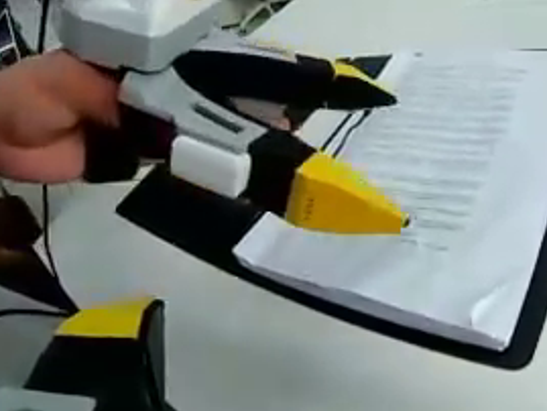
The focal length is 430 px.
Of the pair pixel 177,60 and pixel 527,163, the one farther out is pixel 527,163.
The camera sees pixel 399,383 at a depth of 0.221 m.
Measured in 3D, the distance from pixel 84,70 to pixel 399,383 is 0.230 m.
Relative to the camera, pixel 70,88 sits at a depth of 0.188 m.
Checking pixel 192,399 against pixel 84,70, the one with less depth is pixel 84,70.
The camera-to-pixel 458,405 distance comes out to 0.194 m.
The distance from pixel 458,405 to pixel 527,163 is 0.175 m.
